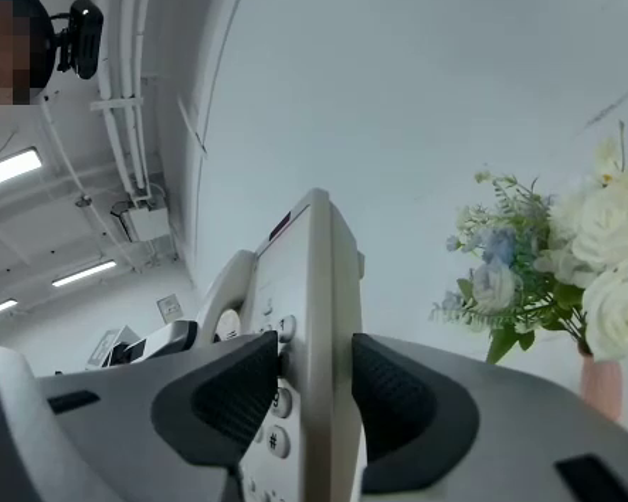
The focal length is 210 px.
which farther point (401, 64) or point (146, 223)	point (146, 223)
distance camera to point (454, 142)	29.8 cm
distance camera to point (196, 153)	137.5 cm
